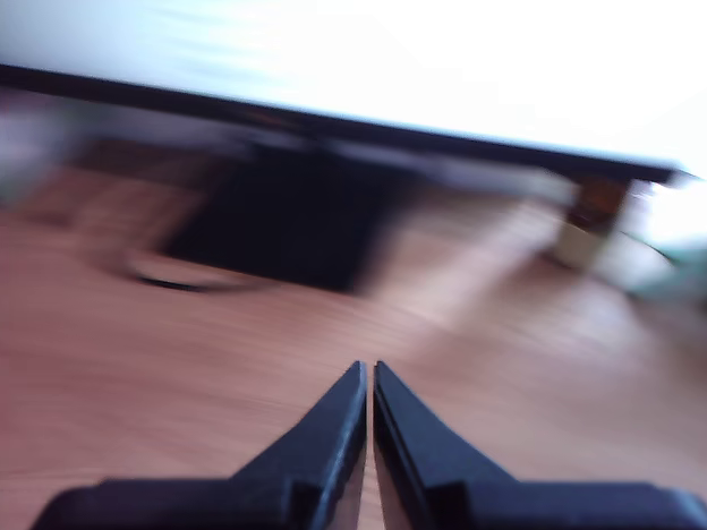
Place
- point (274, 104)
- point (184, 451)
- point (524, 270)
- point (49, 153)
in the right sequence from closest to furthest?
point (184, 451) → point (274, 104) → point (524, 270) → point (49, 153)

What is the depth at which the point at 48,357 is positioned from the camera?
346 mm

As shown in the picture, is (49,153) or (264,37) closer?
(264,37)

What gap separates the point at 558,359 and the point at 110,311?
1.040ft

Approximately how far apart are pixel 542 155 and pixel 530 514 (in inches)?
11.59

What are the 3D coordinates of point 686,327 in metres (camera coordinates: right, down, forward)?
(0.236, 0.045, 0.362)

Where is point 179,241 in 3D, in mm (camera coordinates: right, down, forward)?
(-144, -19, 429)

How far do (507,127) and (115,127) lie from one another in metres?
0.41

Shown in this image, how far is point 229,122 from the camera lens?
0.37 m

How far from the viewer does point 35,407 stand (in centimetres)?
31.7

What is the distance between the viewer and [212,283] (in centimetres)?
39.9

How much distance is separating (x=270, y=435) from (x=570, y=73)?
0.871ft

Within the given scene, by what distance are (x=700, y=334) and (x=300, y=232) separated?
308 millimetres

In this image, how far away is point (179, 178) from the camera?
0.51 meters

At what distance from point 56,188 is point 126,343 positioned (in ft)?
0.76

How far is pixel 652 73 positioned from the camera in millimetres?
269

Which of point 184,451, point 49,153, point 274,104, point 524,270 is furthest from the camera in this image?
point 49,153

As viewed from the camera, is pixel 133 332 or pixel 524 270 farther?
pixel 524 270

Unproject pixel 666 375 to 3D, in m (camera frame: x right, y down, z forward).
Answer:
(0.204, 0.072, 0.331)

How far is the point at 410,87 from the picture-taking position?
1.025ft

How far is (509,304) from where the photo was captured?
381mm

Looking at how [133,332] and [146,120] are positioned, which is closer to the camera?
[133,332]

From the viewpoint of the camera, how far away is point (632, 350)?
34.7cm
